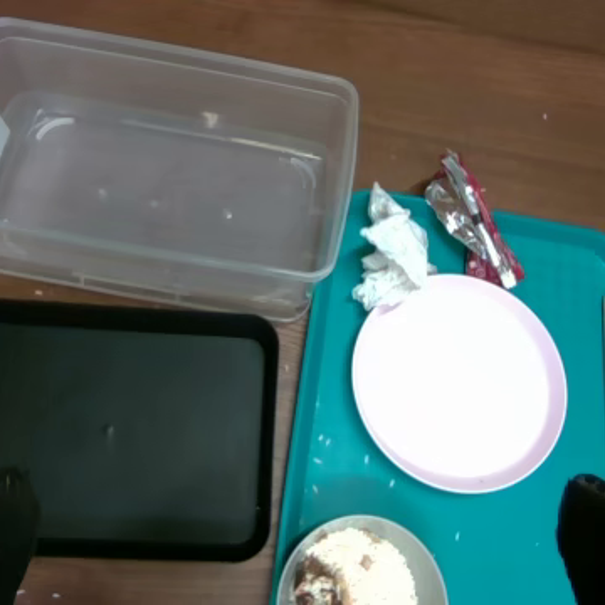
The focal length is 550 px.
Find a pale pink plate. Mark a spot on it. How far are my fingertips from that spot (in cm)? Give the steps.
Where the fingertips would meet: at (295, 497), depth ≈ 9.5 cm
Pale pink plate: at (457, 368), depth ≈ 48.1 cm
Ahead = object depth - fingertip depth = 48.1 - 9.5 = 38.6 cm
Right of the fingertips ≈ 13.9 cm
Down from the fingertips ≈ 2.3 cm
Total distance = √(ahead² + right² + down²) = √(38.6² + 13.9² + 2.3²) = 41.1 cm
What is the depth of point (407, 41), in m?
0.609
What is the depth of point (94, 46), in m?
0.452
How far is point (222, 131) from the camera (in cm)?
53.4
